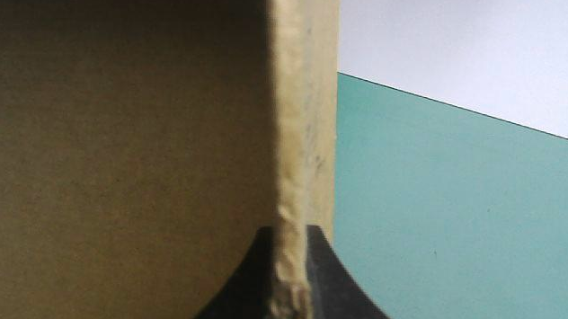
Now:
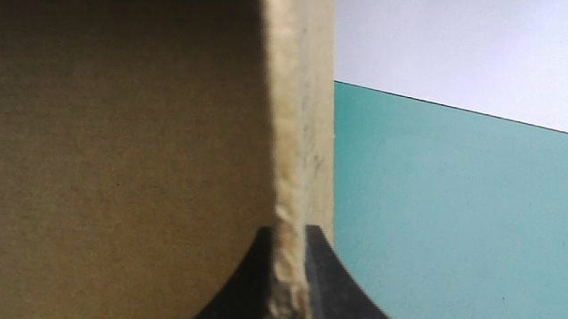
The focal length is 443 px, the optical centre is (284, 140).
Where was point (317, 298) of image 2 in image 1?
on the gripper
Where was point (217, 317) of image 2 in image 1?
on the gripper
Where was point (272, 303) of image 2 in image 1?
on the gripper
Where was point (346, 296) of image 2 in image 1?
on the gripper
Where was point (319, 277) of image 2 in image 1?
on the gripper
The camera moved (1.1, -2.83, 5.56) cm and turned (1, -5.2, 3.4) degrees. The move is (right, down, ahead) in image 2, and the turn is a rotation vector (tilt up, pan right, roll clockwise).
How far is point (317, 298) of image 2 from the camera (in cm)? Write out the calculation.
Same point in image 1: it moves with the camera, so can't triangulate
Depth by eye ≈ 8.2 cm
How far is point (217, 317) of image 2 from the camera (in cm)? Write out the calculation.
Same point in image 1: it moves with the camera, so can't triangulate
Depth by eye ≈ 7.5 cm
